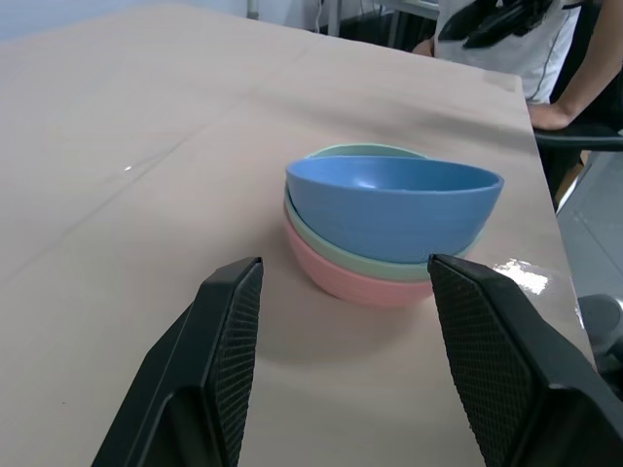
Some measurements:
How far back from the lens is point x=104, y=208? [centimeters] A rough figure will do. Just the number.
31
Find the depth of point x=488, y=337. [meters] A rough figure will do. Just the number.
0.07
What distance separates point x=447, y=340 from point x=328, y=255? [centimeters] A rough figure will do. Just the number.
13
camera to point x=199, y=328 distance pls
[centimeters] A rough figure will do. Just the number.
7
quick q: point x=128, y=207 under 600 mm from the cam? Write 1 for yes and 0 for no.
1
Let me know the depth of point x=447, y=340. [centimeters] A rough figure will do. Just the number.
9
